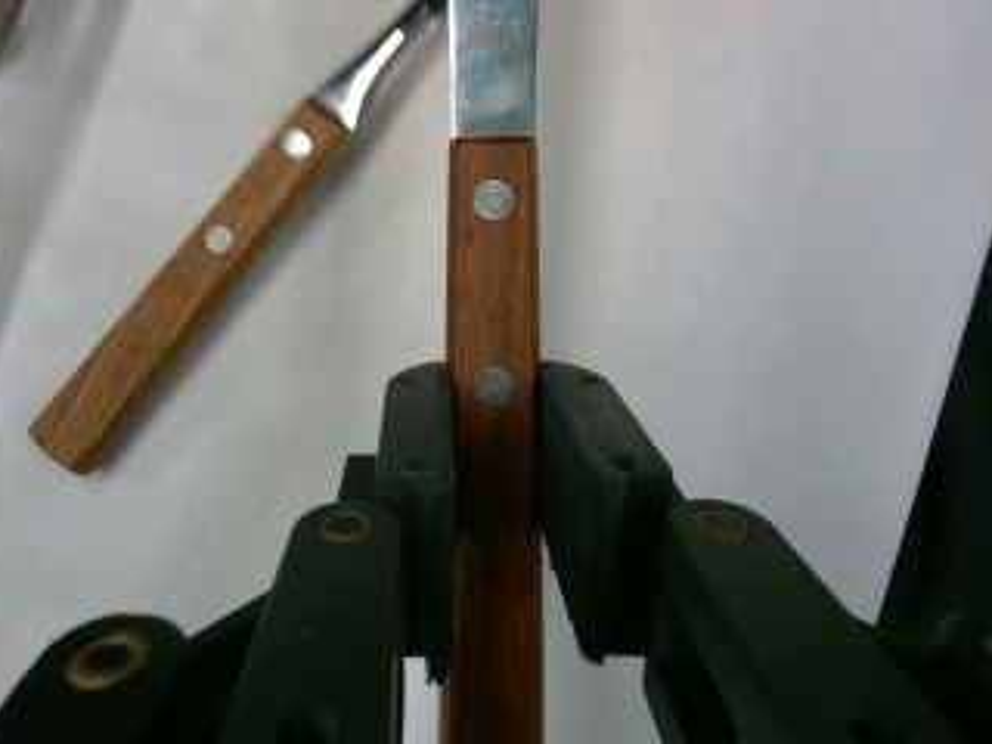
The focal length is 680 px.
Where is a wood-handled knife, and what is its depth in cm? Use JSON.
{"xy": [494, 311], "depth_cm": 8.9}
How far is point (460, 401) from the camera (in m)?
0.090
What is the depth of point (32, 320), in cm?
15.9
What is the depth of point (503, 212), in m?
0.088
